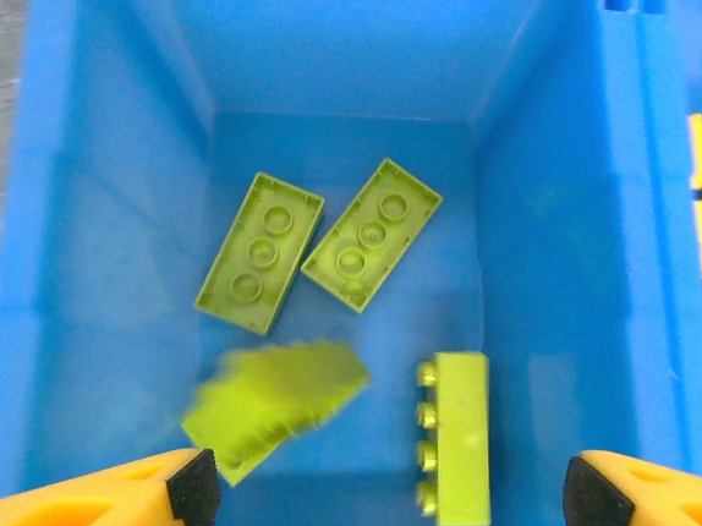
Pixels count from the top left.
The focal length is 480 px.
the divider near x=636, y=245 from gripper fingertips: 8.0 cm
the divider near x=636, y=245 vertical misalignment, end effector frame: 3.2 cm up
